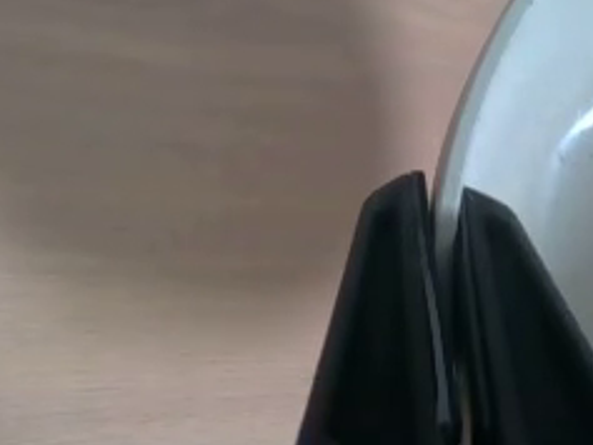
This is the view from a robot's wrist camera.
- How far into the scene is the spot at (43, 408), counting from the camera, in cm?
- Looks like 15.8 centimetres.
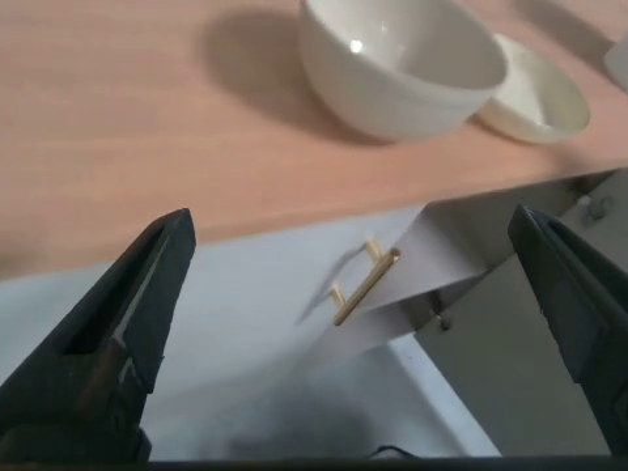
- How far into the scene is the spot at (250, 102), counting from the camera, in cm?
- Looks like 27.7 centimetres.
